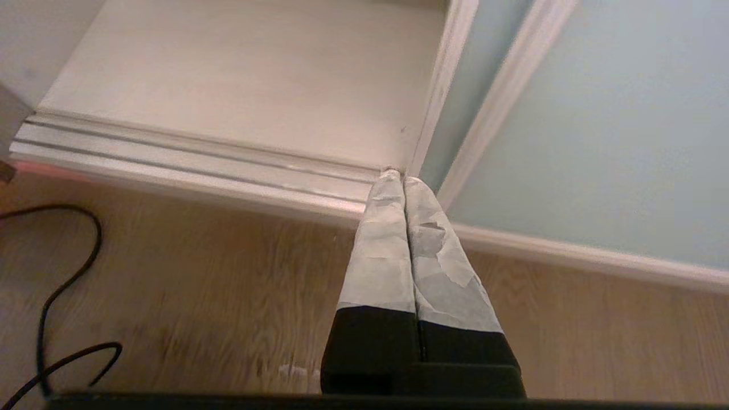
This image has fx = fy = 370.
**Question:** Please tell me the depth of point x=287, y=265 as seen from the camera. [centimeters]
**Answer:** I'd say 71.0cm.

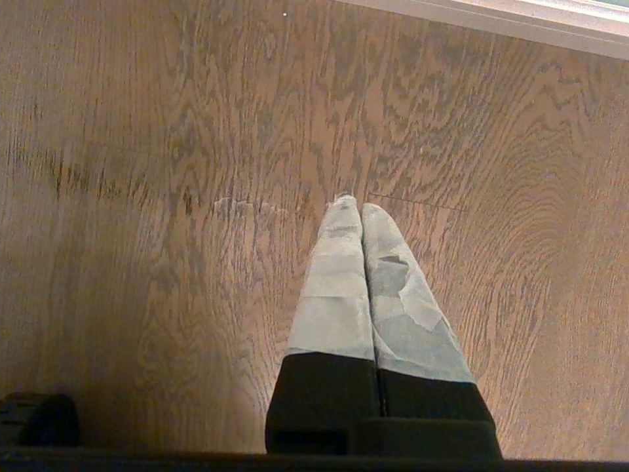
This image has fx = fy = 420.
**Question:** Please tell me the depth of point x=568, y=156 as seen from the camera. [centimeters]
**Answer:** I'd say 54.9cm.

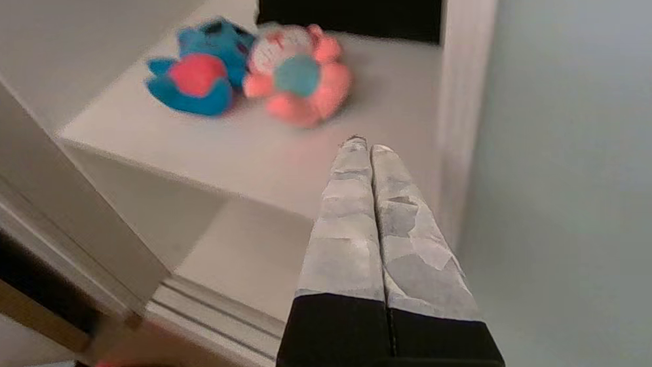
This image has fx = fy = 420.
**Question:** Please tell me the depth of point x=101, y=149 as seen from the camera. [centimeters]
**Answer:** I'd say 61.4cm.

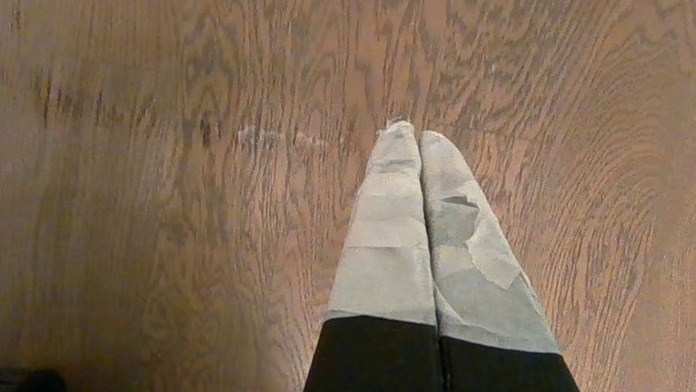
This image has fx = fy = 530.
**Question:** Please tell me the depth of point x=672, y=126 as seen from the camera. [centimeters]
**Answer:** I'd say 54.9cm.

